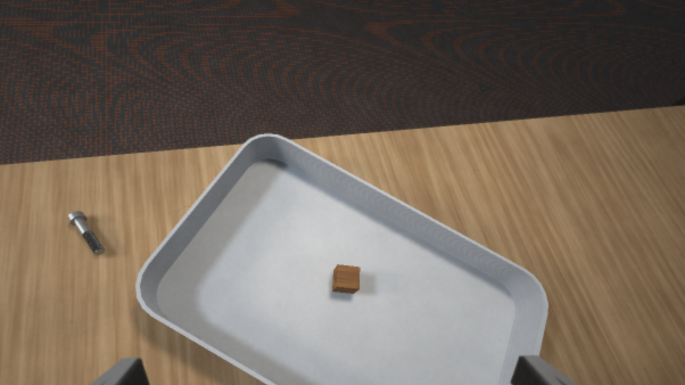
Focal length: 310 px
fingertip advance needed to reach the tray at pixel (369, 344) ... 142mm
fingertip distance (the bolt at pixel (85, 231)) ... 264mm
the block at pixel (346, 279) L-R distance from jaws ... right 19mm
gripper-frame offset to the spot at pixel (471, 381) ... right 129mm, down 153mm and forward 130mm
fingertips to the spot at pixel (497, 346) ... 260mm
